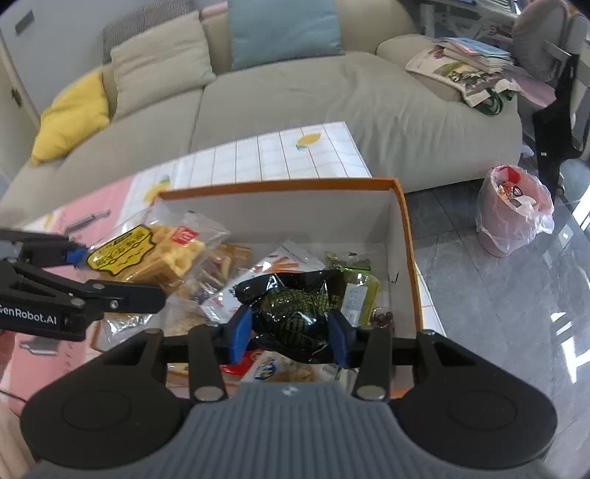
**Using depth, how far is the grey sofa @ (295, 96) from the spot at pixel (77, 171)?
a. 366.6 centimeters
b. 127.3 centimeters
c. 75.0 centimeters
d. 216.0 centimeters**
c

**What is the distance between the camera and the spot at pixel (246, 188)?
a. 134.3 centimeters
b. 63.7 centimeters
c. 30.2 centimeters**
c

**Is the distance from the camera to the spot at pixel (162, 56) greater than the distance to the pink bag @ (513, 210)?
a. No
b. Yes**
b

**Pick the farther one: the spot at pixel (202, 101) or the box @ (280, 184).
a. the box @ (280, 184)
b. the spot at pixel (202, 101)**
b

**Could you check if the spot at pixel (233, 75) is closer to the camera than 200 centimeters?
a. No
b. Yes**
b

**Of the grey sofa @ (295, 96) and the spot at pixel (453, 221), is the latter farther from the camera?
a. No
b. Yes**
b

